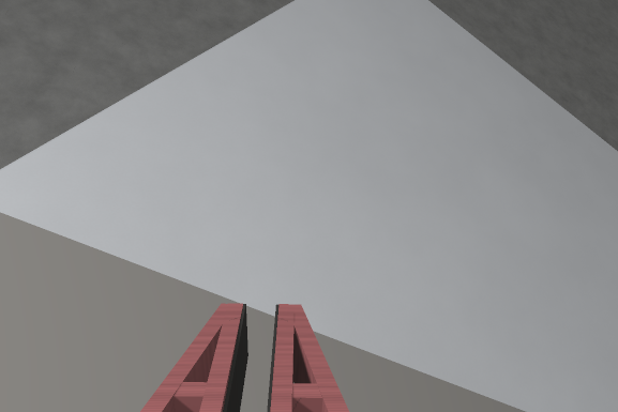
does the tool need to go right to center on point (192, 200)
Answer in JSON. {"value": false}
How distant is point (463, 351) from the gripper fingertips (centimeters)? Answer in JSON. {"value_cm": 15.4}
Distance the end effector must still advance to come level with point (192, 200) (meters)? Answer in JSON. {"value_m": 0.118}
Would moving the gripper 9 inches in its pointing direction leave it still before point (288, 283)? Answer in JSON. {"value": false}
